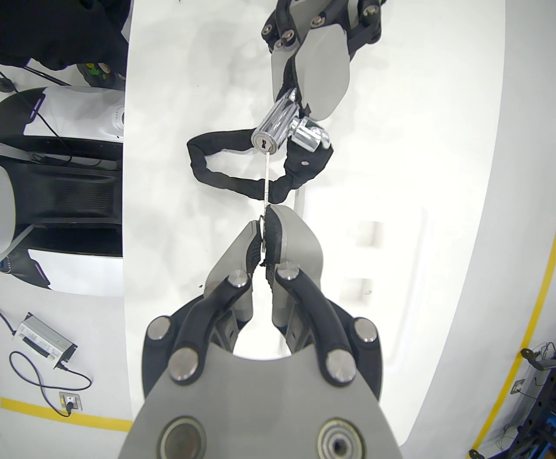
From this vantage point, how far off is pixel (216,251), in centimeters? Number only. 33.4
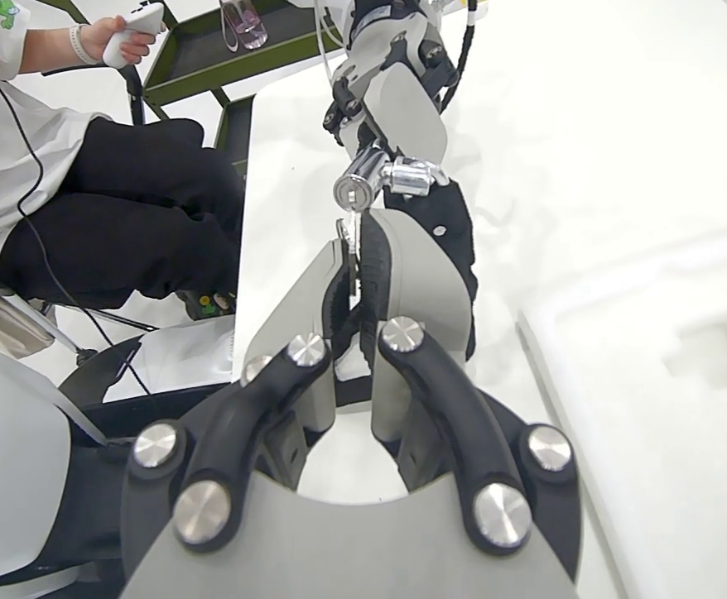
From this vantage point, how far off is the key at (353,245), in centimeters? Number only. 12.0
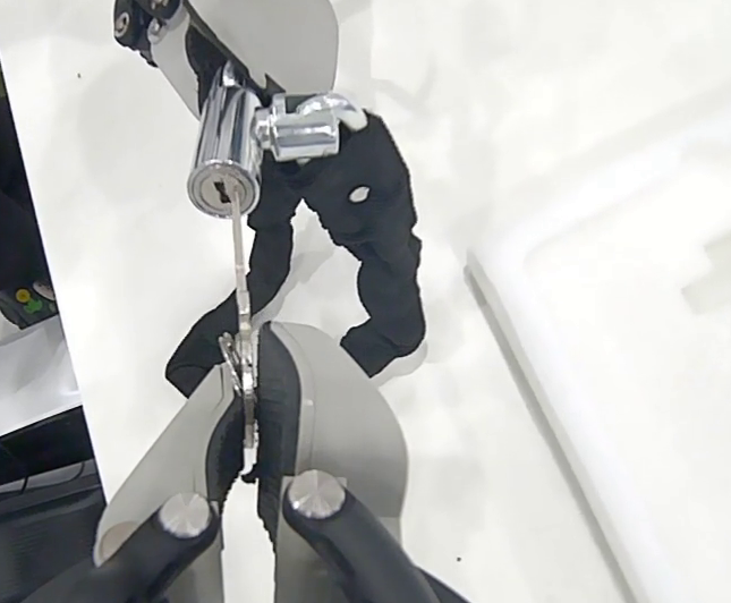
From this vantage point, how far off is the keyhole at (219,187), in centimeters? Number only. 15.0
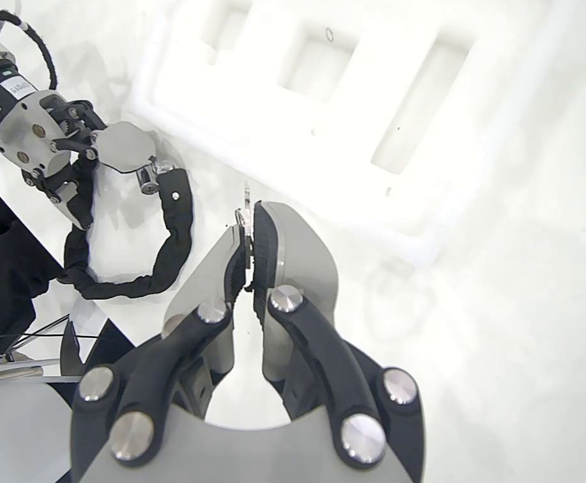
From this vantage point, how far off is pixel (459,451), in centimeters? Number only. 27.0
